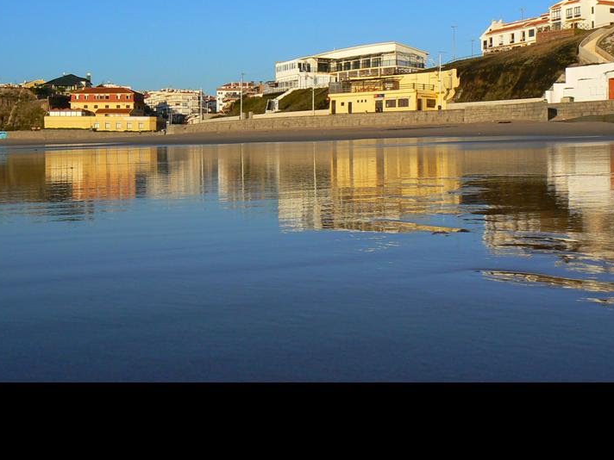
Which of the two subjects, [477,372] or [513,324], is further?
[513,324]

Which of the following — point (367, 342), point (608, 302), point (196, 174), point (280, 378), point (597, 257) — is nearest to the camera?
point (280, 378)

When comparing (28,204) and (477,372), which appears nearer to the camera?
(477,372)

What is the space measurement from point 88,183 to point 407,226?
961 centimetres

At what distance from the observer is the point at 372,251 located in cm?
639

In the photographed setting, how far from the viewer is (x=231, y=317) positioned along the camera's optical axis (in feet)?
13.6

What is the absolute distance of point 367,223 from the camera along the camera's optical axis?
8.10 m

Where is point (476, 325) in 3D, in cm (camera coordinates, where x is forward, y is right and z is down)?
(386, 87, 49)

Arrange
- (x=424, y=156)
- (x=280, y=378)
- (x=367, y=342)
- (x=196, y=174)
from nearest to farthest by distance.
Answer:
(x=280, y=378) → (x=367, y=342) → (x=196, y=174) → (x=424, y=156)

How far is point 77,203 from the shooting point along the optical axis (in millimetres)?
11138

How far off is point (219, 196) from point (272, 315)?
774 cm

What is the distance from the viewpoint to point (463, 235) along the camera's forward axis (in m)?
7.03

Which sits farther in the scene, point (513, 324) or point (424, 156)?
point (424, 156)

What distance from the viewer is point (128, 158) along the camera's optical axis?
95.2 ft

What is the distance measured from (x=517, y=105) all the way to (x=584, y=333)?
6166cm

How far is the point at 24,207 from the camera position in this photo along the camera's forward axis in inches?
425

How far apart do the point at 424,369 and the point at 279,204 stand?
7303 millimetres

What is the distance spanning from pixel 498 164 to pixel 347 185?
5663 millimetres

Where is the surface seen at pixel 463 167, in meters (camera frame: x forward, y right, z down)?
(16.69, 3.50, -1.40)

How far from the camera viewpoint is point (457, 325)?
3.87 m

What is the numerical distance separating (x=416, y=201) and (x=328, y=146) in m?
26.8

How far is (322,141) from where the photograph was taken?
1827 inches

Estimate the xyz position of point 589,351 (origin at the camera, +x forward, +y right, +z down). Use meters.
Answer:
(3.32, 1.24, 0.53)
